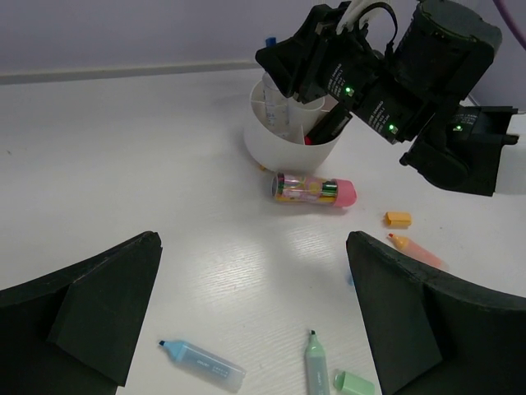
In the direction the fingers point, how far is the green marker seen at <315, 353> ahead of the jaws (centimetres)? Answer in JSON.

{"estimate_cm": 1.9}

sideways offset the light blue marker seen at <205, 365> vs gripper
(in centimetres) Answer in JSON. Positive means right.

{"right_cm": -6.0}

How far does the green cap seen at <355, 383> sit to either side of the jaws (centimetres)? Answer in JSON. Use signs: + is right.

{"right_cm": 11.2}

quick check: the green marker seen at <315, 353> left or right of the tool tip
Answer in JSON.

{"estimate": "right"}

